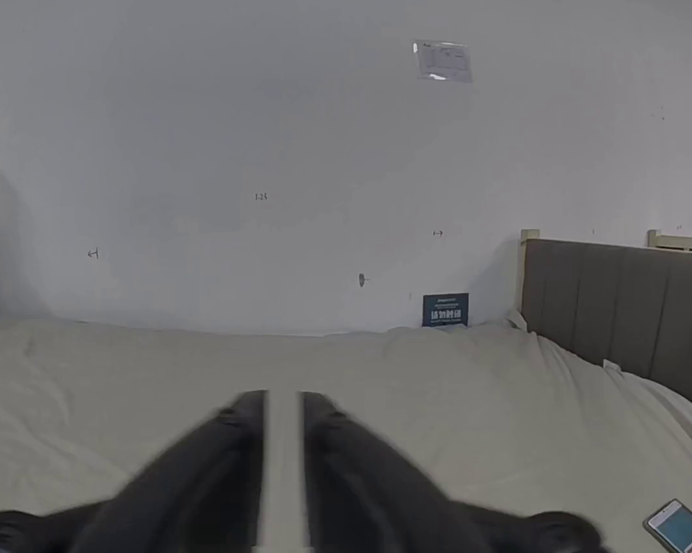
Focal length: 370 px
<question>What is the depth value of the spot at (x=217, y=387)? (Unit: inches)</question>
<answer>29.6</answer>
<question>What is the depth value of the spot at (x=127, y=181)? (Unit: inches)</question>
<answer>43.6</answer>
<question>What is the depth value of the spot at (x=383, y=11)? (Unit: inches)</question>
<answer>44.2</answer>
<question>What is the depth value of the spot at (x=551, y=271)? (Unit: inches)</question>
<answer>41.5</answer>
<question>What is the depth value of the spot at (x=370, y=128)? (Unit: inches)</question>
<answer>46.6</answer>
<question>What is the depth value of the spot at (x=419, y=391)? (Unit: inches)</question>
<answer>30.7</answer>
